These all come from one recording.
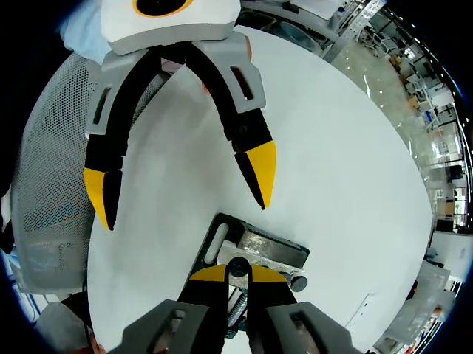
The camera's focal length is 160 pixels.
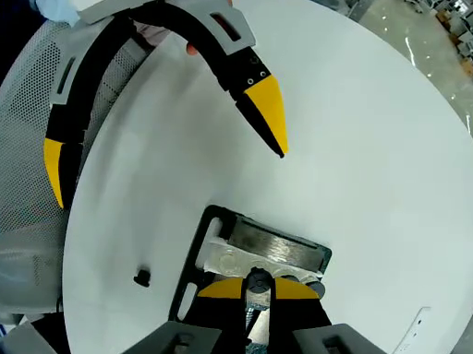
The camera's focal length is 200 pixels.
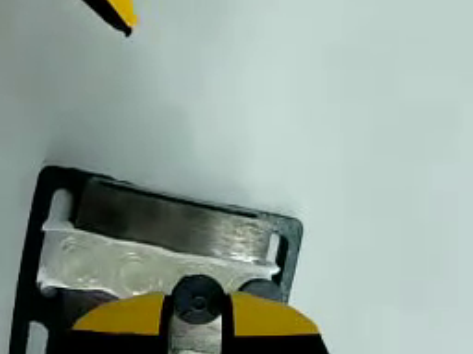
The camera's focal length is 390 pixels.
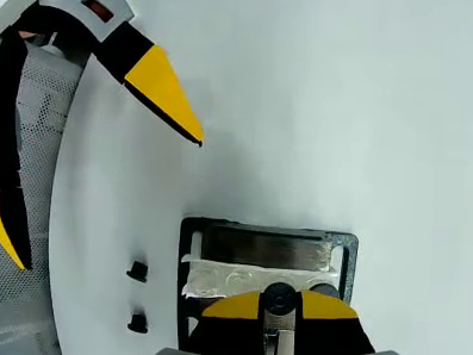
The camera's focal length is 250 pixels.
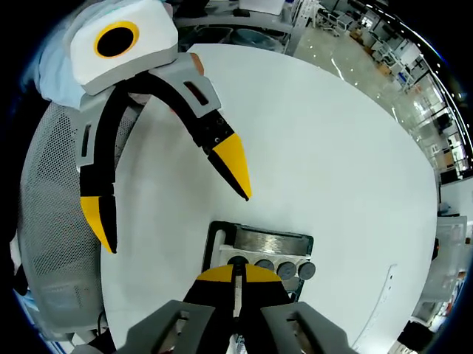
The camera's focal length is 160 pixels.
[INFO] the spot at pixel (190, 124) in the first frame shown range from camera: 18.6 cm
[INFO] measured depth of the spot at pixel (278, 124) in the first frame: 20.0 cm
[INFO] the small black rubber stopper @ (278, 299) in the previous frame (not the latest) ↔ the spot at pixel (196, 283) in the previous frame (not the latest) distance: 5.5 cm
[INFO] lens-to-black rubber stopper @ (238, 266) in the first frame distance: 11.0 cm
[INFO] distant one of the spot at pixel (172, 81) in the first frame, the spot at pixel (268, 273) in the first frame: The spot at pixel (172, 81) in the first frame
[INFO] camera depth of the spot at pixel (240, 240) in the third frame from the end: 15.8 cm
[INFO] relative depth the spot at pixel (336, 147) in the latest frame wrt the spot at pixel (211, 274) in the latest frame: 13.6 cm
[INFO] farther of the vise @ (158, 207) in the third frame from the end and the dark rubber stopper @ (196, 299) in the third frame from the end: The vise
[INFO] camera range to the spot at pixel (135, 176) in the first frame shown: 17.3 cm
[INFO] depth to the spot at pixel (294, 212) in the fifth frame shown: 19.6 cm
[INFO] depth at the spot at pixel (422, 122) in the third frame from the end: 23.0 cm
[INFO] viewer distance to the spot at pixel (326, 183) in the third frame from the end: 21.3 cm
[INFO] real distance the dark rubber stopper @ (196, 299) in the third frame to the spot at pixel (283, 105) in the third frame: 12.0 cm
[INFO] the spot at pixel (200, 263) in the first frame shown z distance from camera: 17.3 cm
